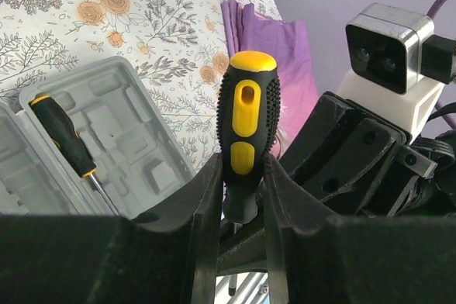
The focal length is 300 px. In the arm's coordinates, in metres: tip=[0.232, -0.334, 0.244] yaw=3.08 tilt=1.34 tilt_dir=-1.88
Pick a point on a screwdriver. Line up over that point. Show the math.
Screwdriver: pixel (52, 116)
Where the gripper would land: (83, 195)
Gap right in the picture ≈ -0.041 m
Gap up in the picture ≈ 0.067 m
Picture right, in the arm's axes = (cos(yaw), sin(yaw)) = (cos(3.08), sin(3.08)) = (-0.998, 0.062)
Picture up, in the arm's axes = (-sin(yaw), cos(yaw)) = (-0.062, -0.998)
Move = gap right × picture right + gap up × picture up = -0.041 × (-0.998, 0.062) + 0.067 × (-0.062, -0.998) = (0.037, -0.069) m
Goal = tip + move = (0.232, -0.334) + (0.037, -0.069) = (0.269, -0.403) m
Length of the move = √(0.037² + (-0.069)²) = 0.078 m
Already lined up (within 0.02 m)? 0.078 ≥ 0.02, so no
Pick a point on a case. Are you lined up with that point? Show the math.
Case: pixel (140, 160)
Where the gripper would land: (83, 195)
Gap right in the picture ≈ 0.060 m
Gap up in the picture ≈ 0.047 m
Picture right, in the arm's axes = (cos(yaw), sin(yaw)) = (cos(3.08), sin(3.08)) = (-0.998, 0.062)
Picture up, in the arm's axes = (-sin(yaw), cos(yaw)) = (-0.062, -0.998)
Move = gap right × picture right + gap up × picture up = 0.060 × (-0.998, 0.062) + 0.047 × (-0.062, -0.998) = (-0.063, -0.043) m
Goal = tip + move = (0.232, -0.334) + (-0.063, -0.043) = (0.169, -0.377) m
Length of the move = √((-0.063)² + (-0.043)²) = 0.076 m
Lined up (within 0.02 m)? 0.076 ≥ 0.02, so no
